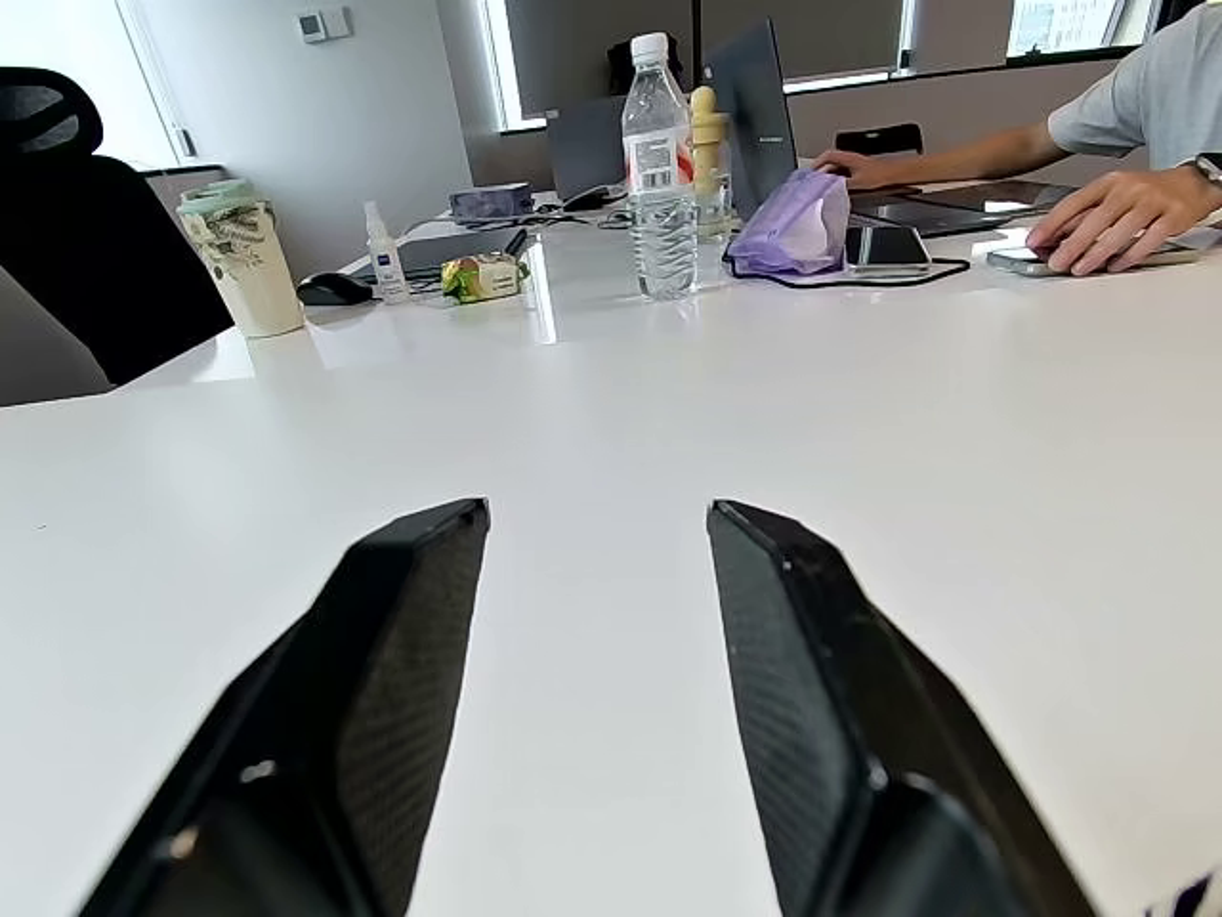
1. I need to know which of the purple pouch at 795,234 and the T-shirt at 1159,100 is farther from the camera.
The T-shirt is farther.
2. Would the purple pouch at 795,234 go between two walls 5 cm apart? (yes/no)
no
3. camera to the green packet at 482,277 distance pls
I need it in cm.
Looks like 70.2 cm.
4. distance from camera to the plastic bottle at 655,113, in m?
Maybe 0.537 m.
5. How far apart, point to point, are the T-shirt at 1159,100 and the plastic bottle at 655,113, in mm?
I get 780 mm.
